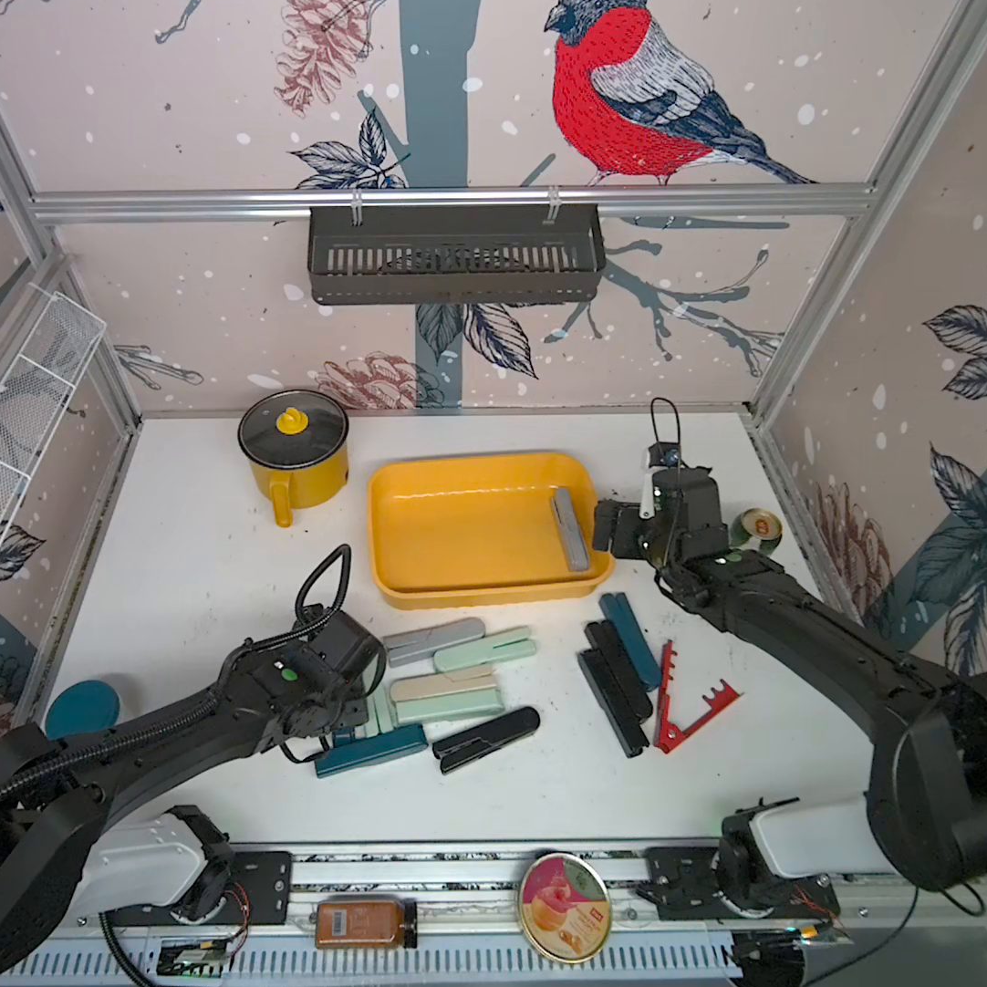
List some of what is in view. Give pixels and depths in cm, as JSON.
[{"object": "small brown box", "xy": [343, 920], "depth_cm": 69.1}, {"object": "mint green pliers", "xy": [520, 640], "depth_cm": 92.1}, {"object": "round pink tin lid", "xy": [564, 900], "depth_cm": 70.5}]
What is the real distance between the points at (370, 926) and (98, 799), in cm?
39.4
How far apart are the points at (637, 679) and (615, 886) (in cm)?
24.3
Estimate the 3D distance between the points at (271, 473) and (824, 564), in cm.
90.0
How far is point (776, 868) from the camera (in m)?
0.624
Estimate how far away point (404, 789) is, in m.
0.827
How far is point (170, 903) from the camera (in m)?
0.612
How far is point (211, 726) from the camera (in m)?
0.533
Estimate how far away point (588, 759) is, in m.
0.838
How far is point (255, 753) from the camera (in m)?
0.582
